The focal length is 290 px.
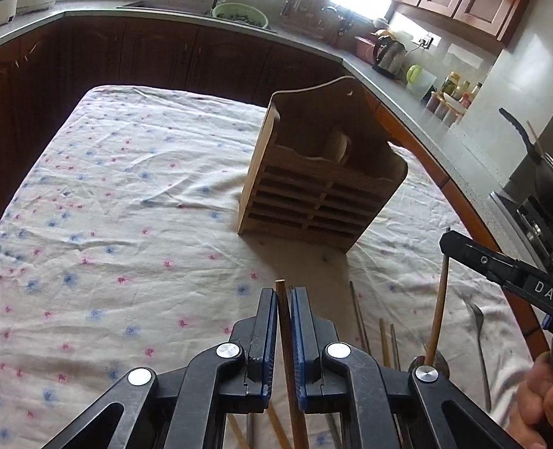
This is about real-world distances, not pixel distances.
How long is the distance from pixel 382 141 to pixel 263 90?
1199 mm

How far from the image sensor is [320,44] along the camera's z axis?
4.502 ft

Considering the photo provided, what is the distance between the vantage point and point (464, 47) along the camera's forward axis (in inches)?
42.55

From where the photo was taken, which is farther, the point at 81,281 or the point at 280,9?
the point at 280,9

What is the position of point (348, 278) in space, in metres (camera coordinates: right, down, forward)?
(0.085, 0.063, 0.329)

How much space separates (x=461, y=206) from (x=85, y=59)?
164.7 cm

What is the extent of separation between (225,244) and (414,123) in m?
0.77

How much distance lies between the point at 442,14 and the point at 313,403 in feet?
5.02

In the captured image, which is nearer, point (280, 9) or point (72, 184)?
point (72, 184)

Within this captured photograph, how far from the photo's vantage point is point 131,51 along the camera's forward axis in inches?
41.49

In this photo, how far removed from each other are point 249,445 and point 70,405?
141 millimetres

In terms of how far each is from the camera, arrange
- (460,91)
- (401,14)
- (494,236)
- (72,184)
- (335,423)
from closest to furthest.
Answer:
(335,423) → (72,184) → (494,236) → (460,91) → (401,14)

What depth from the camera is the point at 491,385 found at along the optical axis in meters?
0.27

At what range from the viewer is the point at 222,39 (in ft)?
3.65

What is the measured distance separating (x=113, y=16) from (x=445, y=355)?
5.183 feet

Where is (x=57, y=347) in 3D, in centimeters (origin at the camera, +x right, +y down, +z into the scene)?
(-17.7, 10.0, 16.6)

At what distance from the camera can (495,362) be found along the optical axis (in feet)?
0.98

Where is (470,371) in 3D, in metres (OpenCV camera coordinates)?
(0.257, 0.196, 0.280)

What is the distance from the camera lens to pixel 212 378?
6.2 centimetres

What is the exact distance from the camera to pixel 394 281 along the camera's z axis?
0.35 metres

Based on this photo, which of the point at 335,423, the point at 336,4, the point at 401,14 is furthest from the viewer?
the point at 401,14

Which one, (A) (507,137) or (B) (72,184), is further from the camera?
(A) (507,137)

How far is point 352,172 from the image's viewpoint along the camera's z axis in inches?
10.53
